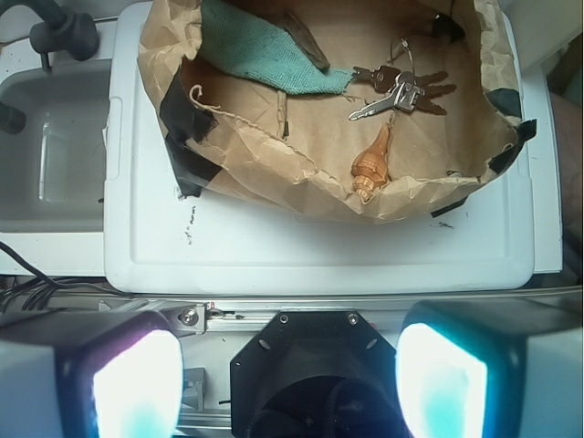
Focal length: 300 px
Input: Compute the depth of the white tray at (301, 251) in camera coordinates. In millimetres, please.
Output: About 283 mm from the camera.
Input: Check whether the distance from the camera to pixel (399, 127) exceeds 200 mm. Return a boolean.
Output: true
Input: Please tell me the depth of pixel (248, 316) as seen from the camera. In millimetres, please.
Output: It's roughly 281 mm from the lens.
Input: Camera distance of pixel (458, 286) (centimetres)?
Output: I'd say 27.9 cm.
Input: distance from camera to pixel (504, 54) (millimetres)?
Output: Somewhere near 178 mm.
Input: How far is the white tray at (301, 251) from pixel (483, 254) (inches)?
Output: Around 6.9 in.
